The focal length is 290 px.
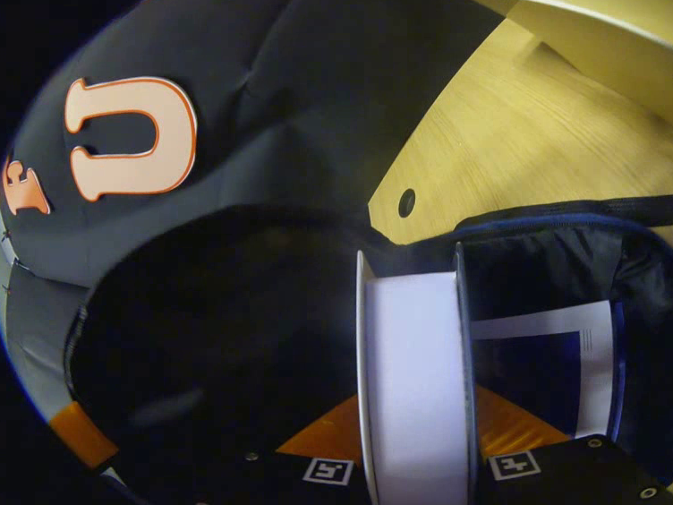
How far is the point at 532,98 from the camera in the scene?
22.2cm

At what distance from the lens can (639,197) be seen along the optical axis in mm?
113

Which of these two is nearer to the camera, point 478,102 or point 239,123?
point 478,102

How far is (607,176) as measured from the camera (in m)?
0.14

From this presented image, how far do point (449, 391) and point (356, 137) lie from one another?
0.49 metres

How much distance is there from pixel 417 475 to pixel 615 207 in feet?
0.76

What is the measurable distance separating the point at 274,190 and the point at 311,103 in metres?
0.21

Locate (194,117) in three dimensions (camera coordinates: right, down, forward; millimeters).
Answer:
(-237, -231, 361)

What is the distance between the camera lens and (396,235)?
1.658ft

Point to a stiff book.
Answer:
(415, 380)

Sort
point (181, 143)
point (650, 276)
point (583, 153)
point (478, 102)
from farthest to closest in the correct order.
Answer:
point (181, 143), point (478, 102), point (583, 153), point (650, 276)

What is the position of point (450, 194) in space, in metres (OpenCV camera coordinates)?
(0.153, -0.092, 0.363)

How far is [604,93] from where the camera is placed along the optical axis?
0.13 metres

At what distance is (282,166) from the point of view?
0.50 meters

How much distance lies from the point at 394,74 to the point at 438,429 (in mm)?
480

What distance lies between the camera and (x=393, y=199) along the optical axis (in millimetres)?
540

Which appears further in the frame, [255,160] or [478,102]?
[255,160]

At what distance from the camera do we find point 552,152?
0.20 m
